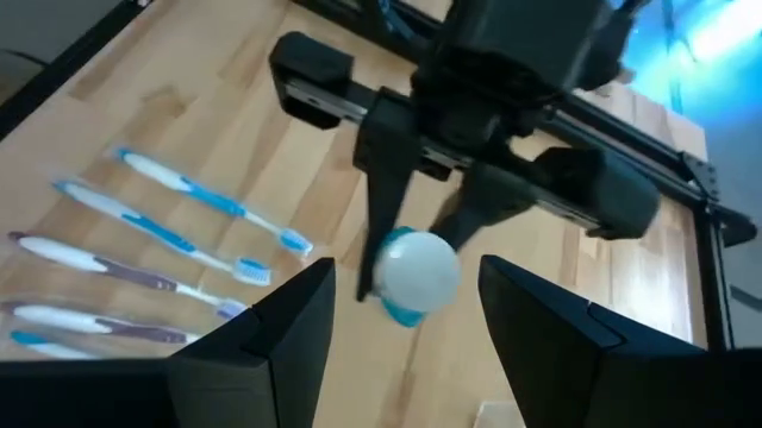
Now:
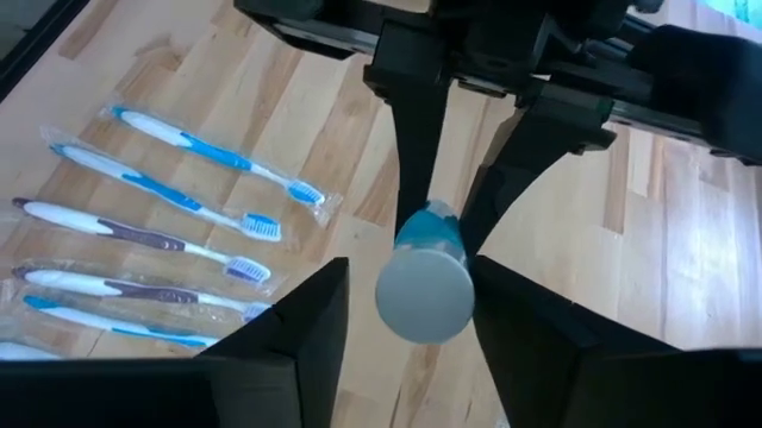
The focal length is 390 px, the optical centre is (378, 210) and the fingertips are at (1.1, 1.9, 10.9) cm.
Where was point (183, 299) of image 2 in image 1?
[172, 338]
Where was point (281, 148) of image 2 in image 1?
[274, 198]
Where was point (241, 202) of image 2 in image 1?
[233, 247]
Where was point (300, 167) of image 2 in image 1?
[291, 216]
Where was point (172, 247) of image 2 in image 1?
[164, 288]
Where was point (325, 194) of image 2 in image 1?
[313, 243]
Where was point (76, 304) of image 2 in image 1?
[64, 341]
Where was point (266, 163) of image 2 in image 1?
[259, 211]
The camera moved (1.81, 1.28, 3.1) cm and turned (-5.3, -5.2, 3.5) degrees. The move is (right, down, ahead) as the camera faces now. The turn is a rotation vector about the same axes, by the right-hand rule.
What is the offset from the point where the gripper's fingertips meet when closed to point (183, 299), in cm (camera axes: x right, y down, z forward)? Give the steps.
Match in image 1: (172, 338)
Lens distortion: small
Corrected for the turn = (172, 338) rotated by (5.3, 5.2, -3.5) degrees = (226, 305)
Parallax in x = 226 - 183 = 43 px
Pixels from centre = 226 - 378 = -152 px
Depth = (focal length × move right - pixels from centre × move ahead) / parallax = (390 × 1.81 - (-152) × 3.1) / 43 = (705.9 - (-471.2)) / 43 = 1177.1 / 43 = 27.4 cm
Right of the camera = (x - centre x) × depth / focal length = (183 - 378) × 27.4 / 390 = -13.7 cm
Down from the camera = (y - centre y) × depth / focal length = (299 - 210) × 27.4 / 390 = 6.3 cm
From the fingertips = (right, down, depth) - fingertips = (-13.7, 6.3, 27.4) - (1.1, 1.9, 10.9) = (-14.8, 4.4, 16.5) cm
Between the fingers? no
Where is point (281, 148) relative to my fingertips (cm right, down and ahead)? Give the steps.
Match in image 1: (274, 198)
Lens distortion: small
Corrected for the turn = (274, 198) rotated by (5.3, 5.2, -3.5) degrees = (309, 168)
Parallax in x = 309 - 281 = 28 px
Pixels from centre = 309 - 378 = -69 px
Depth = (focal length × move right - pixels from centre × move ahead) / parallax = (390 × 1.81 - (-69) × 3.1) / 28 = (705.9 - (-213.9)) / 28 = 919.8 / 28 = 32.9 cm
Right of the camera = (x - centre x) × depth / focal length = (281 - 378) × 32.9 / 390 = -8.2 cm
Down from the camera = (y - centre y) × depth / focal length = (148 - 210) × 32.9 / 390 = -5.2 cm
From the fingertips = (right, down, depth) - fingertips = (-8.2, -5.2, 32.9) - (1.1, 1.9, 10.9) = (-9.3, -7.1, 22.0) cm
Between the fingers? no
